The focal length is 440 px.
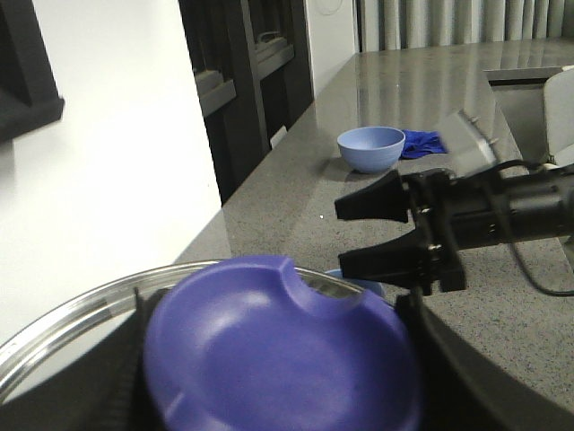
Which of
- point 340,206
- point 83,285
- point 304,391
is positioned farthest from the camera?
point 83,285

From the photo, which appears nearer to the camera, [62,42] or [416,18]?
[62,42]

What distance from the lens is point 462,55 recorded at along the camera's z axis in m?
2.064

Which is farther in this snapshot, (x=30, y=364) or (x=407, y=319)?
(x=30, y=364)

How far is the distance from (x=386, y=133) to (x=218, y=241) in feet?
1.517

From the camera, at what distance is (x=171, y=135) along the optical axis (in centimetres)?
72.8

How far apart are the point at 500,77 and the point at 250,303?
1.872 metres

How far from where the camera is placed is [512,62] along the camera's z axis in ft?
5.876

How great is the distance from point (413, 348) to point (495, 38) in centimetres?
257.3

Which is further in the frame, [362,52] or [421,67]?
[362,52]

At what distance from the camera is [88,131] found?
21.71 inches

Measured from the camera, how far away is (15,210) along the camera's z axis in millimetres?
458

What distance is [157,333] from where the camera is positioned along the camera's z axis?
84 millimetres

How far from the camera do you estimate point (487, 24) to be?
7.508 feet

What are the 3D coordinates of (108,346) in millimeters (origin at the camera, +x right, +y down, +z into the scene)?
(-33, 28, 81)

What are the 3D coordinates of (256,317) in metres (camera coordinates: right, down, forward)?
(-0.007, 0.026, 0.094)

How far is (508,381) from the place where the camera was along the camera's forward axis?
0.072 meters

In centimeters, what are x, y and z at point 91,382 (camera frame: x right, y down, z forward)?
(-3.1, 2.9, 7.0)

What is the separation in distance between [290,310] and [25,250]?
18.49 inches

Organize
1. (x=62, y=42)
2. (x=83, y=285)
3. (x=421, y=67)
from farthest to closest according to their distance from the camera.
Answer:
(x=421, y=67) → (x=83, y=285) → (x=62, y=42)

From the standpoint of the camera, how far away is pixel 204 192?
0.838m

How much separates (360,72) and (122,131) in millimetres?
1577

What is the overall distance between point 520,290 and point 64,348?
574mm
